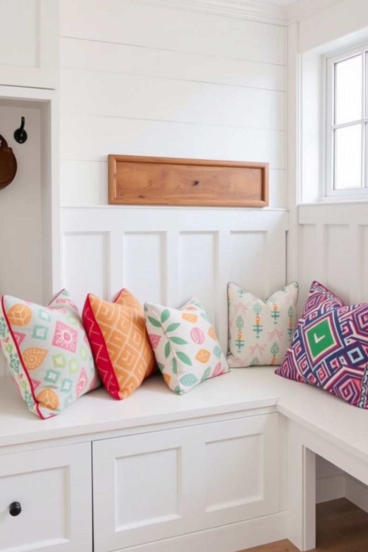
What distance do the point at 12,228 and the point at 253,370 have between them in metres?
1.19

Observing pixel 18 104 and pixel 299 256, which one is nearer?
pixel 18 104

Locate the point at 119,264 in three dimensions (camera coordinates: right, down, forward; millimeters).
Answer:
(-272, -50, 2500)

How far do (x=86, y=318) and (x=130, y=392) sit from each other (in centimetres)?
32

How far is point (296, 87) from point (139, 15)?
78 cm

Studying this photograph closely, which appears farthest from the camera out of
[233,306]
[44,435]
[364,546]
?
[233,306]

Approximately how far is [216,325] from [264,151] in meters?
0.85

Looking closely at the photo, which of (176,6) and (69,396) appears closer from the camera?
(69,396)

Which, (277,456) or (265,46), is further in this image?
(265,46)

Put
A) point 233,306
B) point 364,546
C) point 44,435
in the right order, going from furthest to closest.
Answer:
point 233,306, point 364,546, point 44,435

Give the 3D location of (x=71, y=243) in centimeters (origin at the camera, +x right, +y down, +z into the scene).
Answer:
(-46, -13, 242)

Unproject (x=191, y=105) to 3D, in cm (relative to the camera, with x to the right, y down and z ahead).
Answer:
(3, -76, 262)

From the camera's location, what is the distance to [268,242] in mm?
2792

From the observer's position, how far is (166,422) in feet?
6.75

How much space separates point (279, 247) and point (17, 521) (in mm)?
1625

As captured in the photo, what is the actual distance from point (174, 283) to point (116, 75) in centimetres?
92

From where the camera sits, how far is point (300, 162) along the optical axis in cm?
275

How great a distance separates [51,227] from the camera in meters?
2.30

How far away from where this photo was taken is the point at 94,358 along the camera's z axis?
221 centimetres

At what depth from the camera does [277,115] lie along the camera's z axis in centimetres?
280

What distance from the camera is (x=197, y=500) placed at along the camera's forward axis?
6.97 feet

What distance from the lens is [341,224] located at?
2.49 m

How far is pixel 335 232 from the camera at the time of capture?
254 cm
